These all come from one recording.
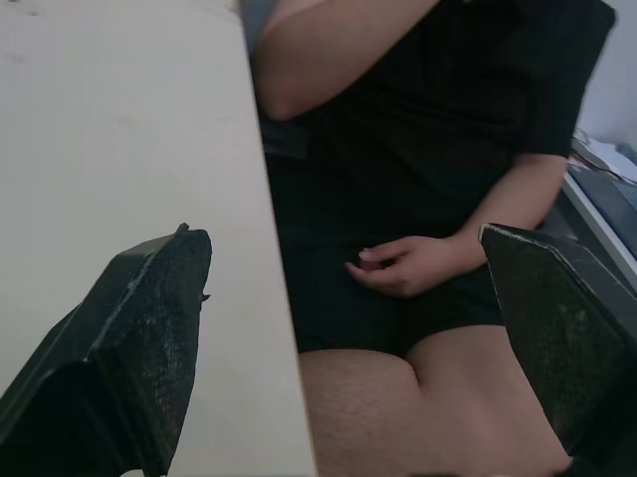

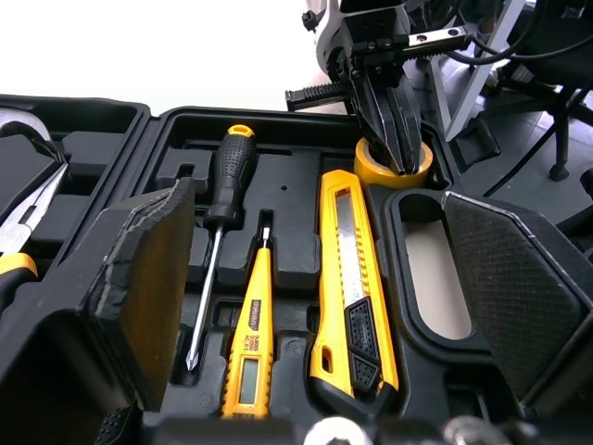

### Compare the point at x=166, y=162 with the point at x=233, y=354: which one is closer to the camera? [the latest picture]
point at x=233, y=354

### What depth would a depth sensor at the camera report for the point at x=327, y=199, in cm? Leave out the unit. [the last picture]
20.8

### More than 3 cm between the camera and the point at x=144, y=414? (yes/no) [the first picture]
Yes

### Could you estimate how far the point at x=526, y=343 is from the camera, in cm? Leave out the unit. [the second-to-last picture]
8.2

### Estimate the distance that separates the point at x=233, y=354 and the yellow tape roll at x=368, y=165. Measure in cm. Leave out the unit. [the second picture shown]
13.4

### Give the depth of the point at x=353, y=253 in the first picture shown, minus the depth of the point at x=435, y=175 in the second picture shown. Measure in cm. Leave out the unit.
35.1

